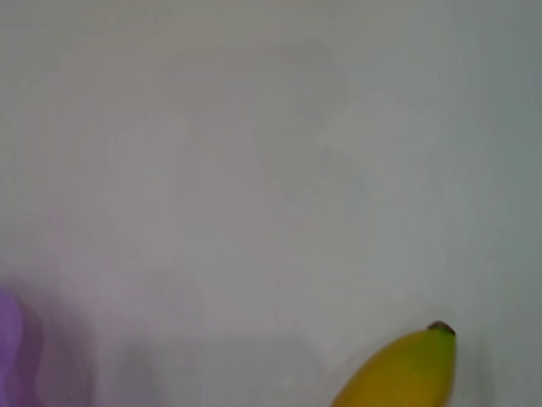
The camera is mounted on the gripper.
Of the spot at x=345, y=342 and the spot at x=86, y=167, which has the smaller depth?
the spot at x=345, y=342
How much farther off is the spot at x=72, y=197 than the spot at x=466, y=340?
~3.3 inches
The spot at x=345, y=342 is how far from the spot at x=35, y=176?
~8.7 inches
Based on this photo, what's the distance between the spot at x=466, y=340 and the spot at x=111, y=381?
~6.8 inches
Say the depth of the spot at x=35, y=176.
~12.9 inches
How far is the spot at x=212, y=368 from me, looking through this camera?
~9.9 inches
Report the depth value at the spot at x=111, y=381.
~10.3 inches
